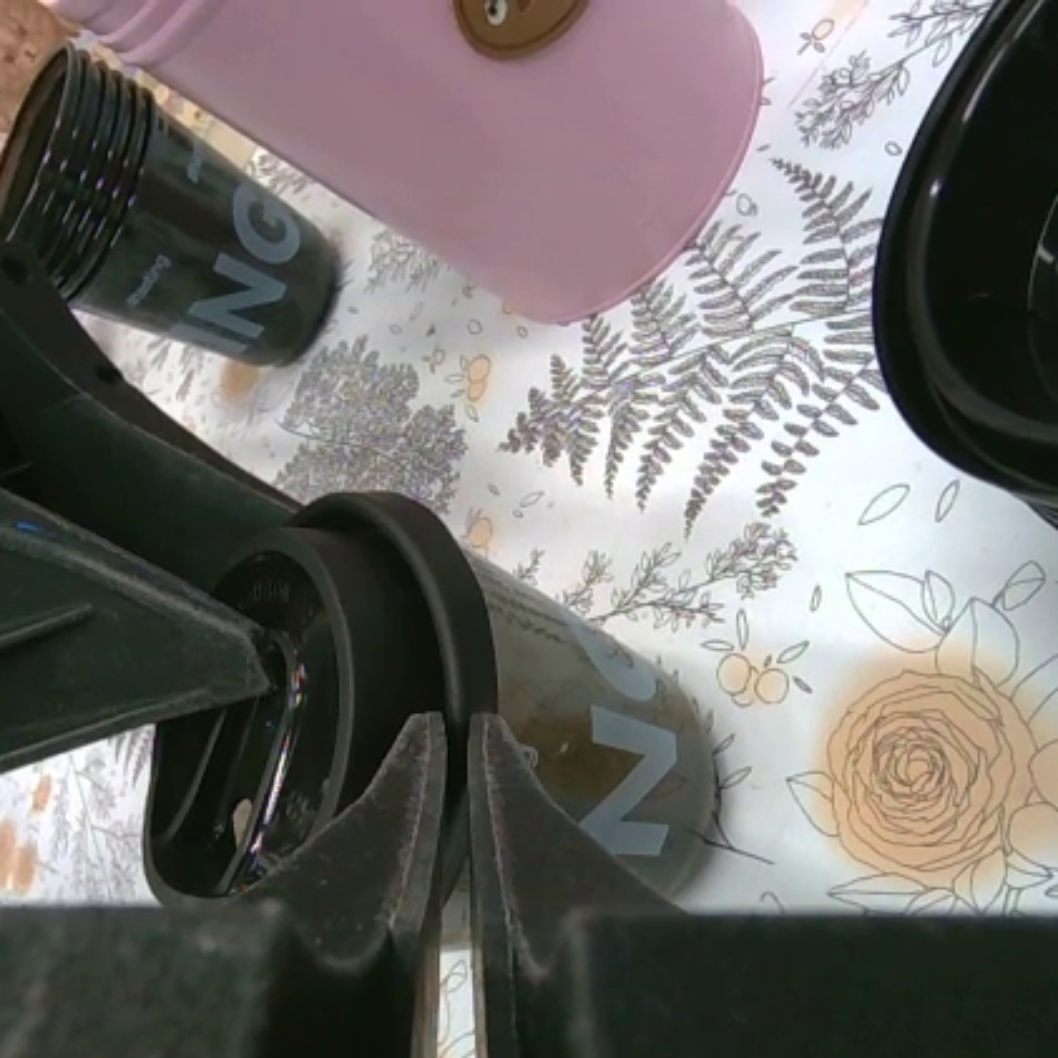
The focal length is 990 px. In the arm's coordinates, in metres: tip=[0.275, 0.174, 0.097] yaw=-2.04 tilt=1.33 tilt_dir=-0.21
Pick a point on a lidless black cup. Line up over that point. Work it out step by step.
Lidless black cup: at (154, 237)
Spot straight below the gripper: (463, 741)
Gap right in the picture: about -0.180 m
Gap up in the picture: about 0.214 m
Picture right, in the arm's axes = (cos(yaw), sin(yaw)) = (cos(-2.04), sin(-2.04)) = (-0.452, -0.892)
Picture up, in the arm's axes = (-sin(yaw), cos(yaw)) = (0.892, -0.452)
Move = gap right * picture right + gap up * picture up = -0.180 * (-0.452, -0.892) + 0.214 * (0.892, -0.452) = (0.272, 0.064) m
Goal = tip + move = (0.275, 0.174) + (0.272, 0.064) = (0.547, 0.238) m
Distance to move = sqrt(0.272^2 + 0.064^2) = 0.279 m
Lined up before the move (within 0.02 m)? 0.279 >= 0.02, so no
